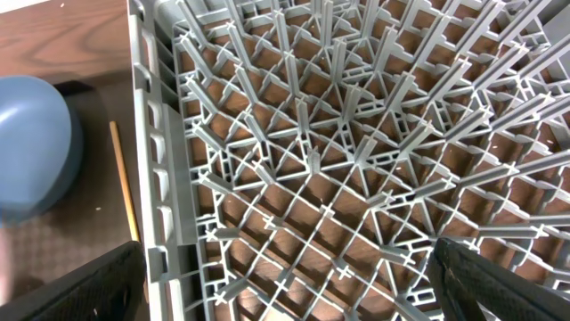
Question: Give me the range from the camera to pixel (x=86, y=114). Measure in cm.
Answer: 41.0

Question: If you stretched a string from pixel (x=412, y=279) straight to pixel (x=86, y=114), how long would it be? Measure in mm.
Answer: 471

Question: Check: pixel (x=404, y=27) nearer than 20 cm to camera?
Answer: nope

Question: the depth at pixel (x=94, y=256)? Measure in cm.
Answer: 35.7

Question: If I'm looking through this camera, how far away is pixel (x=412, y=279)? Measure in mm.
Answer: 304

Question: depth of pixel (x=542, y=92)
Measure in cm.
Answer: 33.5

